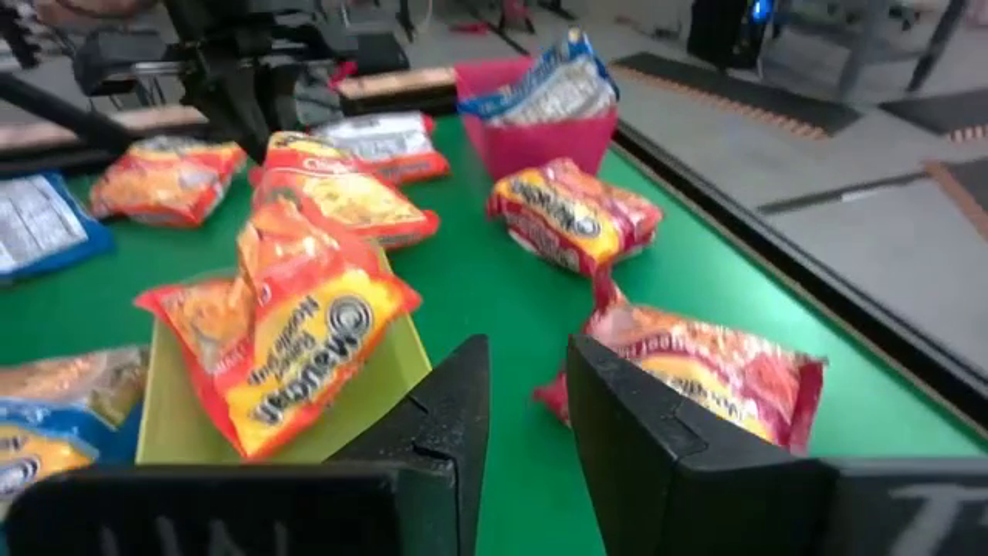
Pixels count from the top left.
Still short of the pink bin near (516, 147) after the jaws advance 0.2 m straight ahead?
Options: No | Yes
Yes
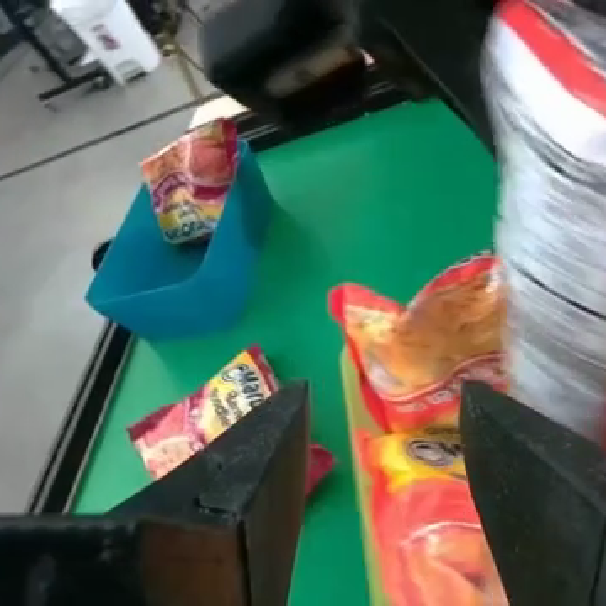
Still short of the blue bin near (169, 288) after the jaws advance 0.1 m straight ahead?
Options: No | Yes
Yes
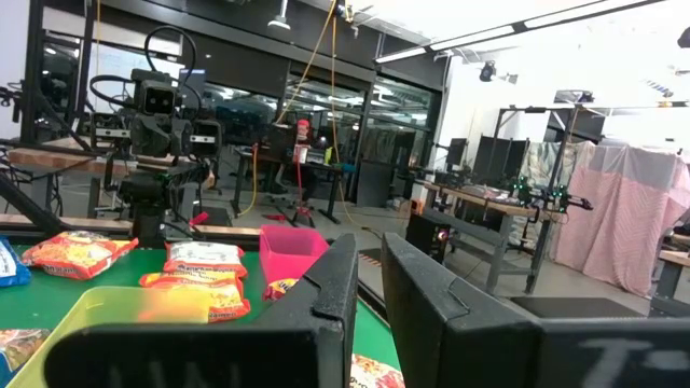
Still short of the yellow bin near (109, 305) after the jaws advance 0.3 m straight ahead?
Options: Yes | No
No
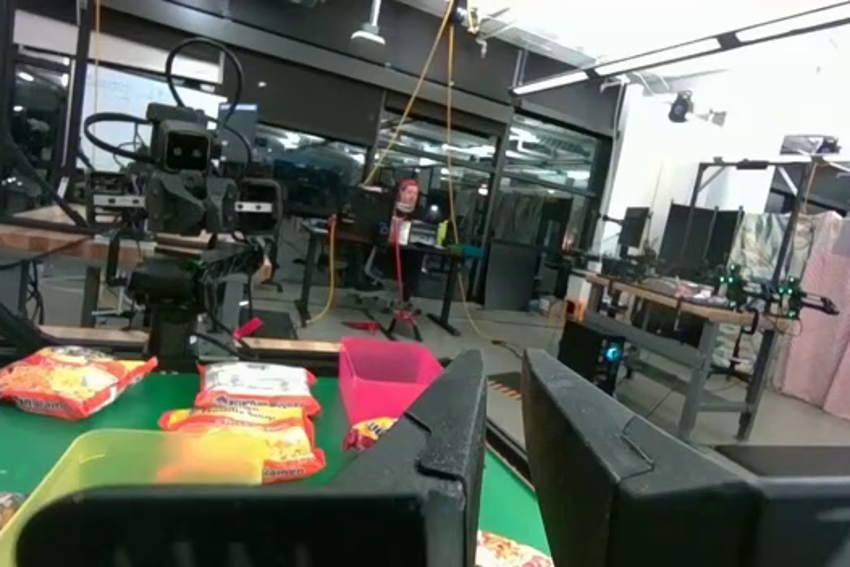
Still short of the yellow bin near (113, 457) after the jaws advance 0.1 m straight ahead?
Options: Yes | No
Yes
